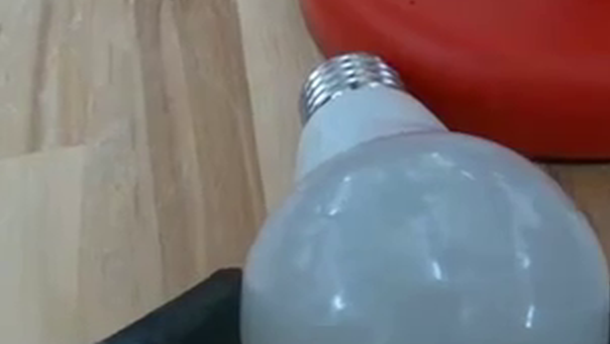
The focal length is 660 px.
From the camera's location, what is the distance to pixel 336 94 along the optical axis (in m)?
0.139

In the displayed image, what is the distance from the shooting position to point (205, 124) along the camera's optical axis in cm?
17.5

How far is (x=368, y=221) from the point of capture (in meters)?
0.089

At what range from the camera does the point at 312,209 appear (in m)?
0.093

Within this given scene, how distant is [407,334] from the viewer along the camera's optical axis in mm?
83

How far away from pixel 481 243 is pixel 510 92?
0.071m

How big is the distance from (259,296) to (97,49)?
129mm

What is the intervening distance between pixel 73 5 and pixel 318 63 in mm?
83

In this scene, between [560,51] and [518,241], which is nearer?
[518,241]

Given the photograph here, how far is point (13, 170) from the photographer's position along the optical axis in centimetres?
17.2

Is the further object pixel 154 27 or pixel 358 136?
pixel 154 27

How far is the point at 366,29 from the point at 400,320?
94mm

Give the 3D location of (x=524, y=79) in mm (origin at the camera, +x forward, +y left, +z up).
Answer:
(144, -49, 21)

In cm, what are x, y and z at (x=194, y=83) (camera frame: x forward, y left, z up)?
(18.4, 3.0, 2.4)

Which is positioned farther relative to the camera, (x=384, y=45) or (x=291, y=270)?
(x=384, y=45)

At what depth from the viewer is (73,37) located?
0.201 meters

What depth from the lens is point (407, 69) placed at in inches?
6.12

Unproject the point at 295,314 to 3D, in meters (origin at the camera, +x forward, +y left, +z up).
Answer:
(0.088, 0.001, -0.019)

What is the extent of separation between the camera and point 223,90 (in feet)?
0.596

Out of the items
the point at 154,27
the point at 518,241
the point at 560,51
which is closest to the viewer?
the point at 518,241

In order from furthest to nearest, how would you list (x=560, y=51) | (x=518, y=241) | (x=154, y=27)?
(x=154, y=27) → (x=560, y=51) → (x=518, y=241)
